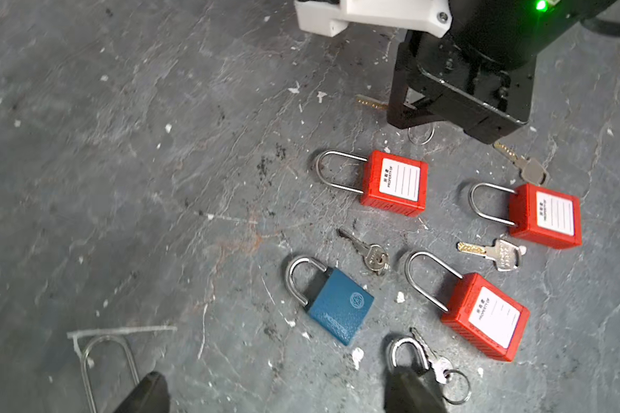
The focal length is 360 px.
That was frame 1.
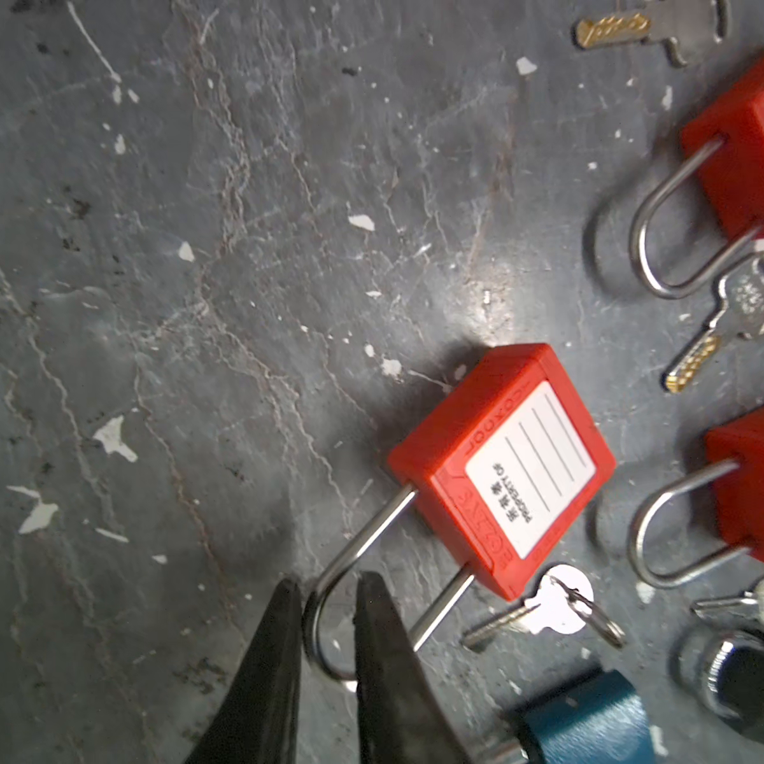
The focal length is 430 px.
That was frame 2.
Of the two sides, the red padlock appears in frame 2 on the right.
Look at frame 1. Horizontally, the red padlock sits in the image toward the right.
